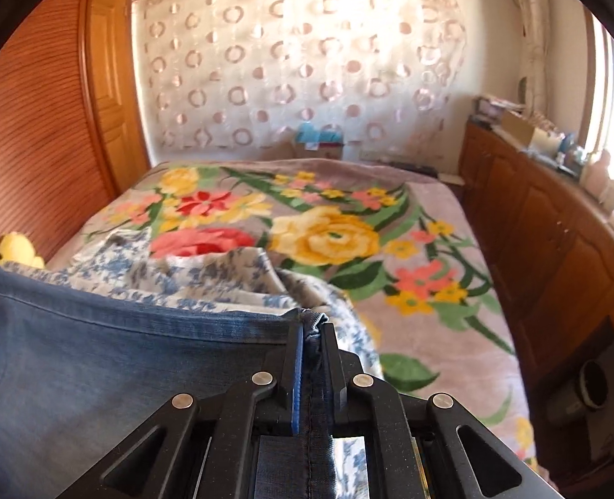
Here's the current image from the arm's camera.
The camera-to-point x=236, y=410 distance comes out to 2.4 inches.
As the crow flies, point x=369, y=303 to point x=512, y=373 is 14.6 inches.
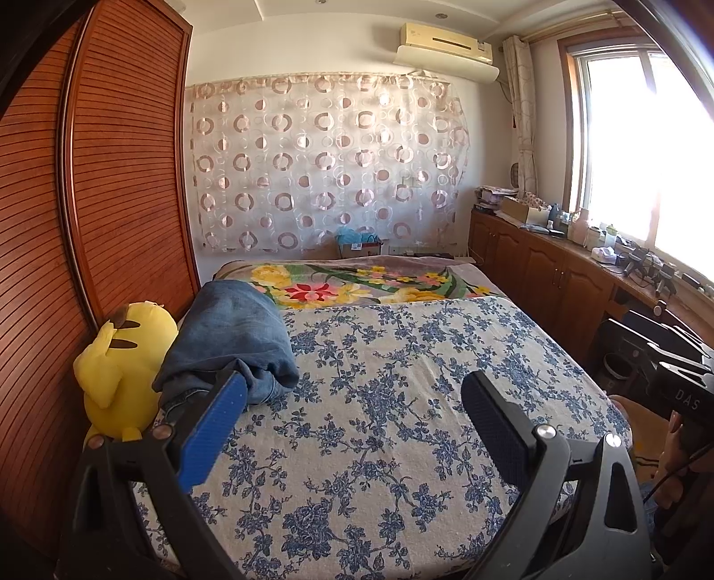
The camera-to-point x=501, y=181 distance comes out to 82.7 inches.
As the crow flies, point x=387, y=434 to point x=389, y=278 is 44.2 inches.
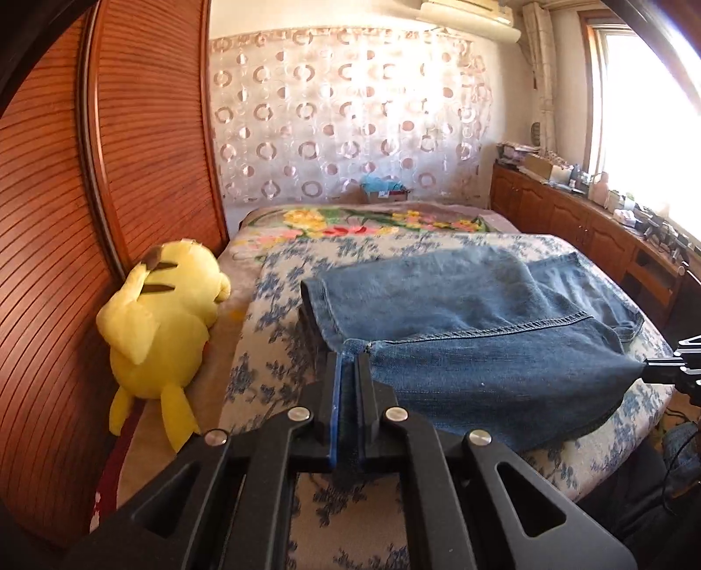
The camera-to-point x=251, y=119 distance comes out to 64.5 inches.
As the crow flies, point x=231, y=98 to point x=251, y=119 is 10.3 inches.
